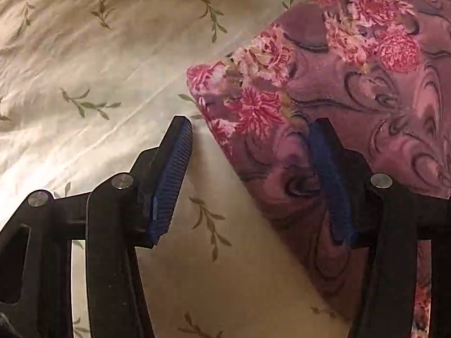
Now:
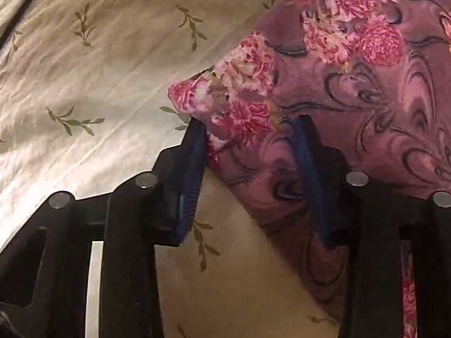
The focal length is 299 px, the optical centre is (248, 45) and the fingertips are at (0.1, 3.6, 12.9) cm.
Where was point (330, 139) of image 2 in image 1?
[346, 139]
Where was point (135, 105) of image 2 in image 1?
[153, 91]
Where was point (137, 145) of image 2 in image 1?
[154, 132]
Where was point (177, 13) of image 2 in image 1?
[198, 3]
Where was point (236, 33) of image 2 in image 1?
[256, 27]
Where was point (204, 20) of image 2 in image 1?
[225, 13]
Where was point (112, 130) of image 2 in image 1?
[128, 115]
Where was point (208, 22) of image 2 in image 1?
[228, 15]
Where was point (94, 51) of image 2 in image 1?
[112, 33]
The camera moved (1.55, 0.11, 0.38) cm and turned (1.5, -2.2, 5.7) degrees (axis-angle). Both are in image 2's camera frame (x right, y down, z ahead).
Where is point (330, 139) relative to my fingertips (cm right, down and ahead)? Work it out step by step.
Same point in image 1: (346, 139)
Lens distortion: too large to triangulate
Estimated depth ≈ 12.0 cm
Right of the camera ≈ 3.5 cm
Down from the camera ≈ 4.0 cm
From the fingertips = (right, down, depth) − fingertips = (3.5, 4.0, 12.0) − (0.1, 3.6, 12.9) = (3.4, 0.4, -0.9) cm
Would closing now pinch that exact spot? maybe
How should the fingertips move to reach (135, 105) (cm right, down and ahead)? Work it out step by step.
Same point in image 1: (153, 91)
Lens distortion: too large to triangulate
Estimated depth ≈ 12.2 cm
Right of the camera ≈ -5.0 cm
Down from the camera ≈ 2.7 cm
From the fingertips = (right, down, depth) − fingertips = (-5.0, 2.7, 12.2) − (0.1, 3.6, 12.9) = (-5.1, -0.9, -0.7) cm
Would closing now pinch that exact spot? no
